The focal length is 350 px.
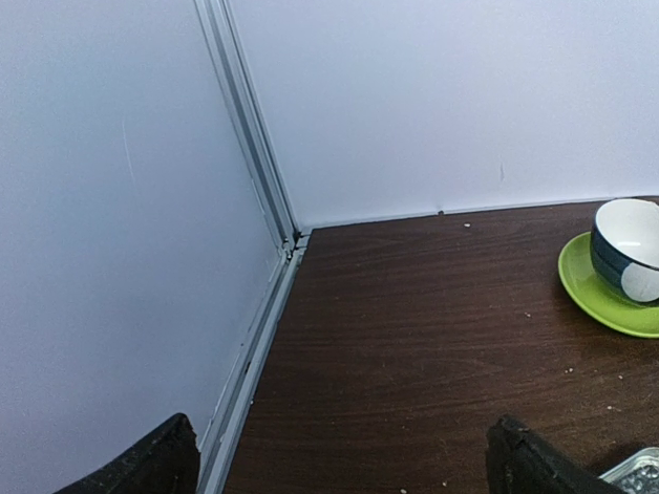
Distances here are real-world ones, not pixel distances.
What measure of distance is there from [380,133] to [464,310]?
0.813ft

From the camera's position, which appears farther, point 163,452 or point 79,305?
point 79,305

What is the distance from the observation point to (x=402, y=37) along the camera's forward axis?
1.184ft

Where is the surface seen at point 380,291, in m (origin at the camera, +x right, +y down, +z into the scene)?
(0.051, 0.044, 0.349)

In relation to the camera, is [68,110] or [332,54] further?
[332,54]

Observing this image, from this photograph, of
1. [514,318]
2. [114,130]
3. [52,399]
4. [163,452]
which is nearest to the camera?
[163,452]

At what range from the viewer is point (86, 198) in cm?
19.8

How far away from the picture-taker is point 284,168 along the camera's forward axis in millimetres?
478

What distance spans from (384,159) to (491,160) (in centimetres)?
14.2

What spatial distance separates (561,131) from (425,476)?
0.428 m

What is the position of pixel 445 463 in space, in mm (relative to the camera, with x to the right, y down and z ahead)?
(74, 138, 189)

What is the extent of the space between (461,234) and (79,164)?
384 mm

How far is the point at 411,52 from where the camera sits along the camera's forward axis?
14.53 inches

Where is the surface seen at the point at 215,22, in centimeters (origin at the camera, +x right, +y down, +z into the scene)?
(-14.1, -27.7, 36.1)

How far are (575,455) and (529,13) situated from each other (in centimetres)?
44.5

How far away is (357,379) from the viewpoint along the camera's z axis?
0.265 m

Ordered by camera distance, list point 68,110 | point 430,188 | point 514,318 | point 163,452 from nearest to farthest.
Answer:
point 163,452 → point 68,110 → point 514,318 → point 430,188

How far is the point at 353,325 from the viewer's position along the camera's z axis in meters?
0.316

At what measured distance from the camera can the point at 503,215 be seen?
1.339 feet

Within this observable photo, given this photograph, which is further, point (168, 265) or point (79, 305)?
point (168, 265)

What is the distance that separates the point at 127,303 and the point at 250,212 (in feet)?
0.745

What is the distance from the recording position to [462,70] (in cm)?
36.8

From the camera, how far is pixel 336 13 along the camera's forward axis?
0.358 meters
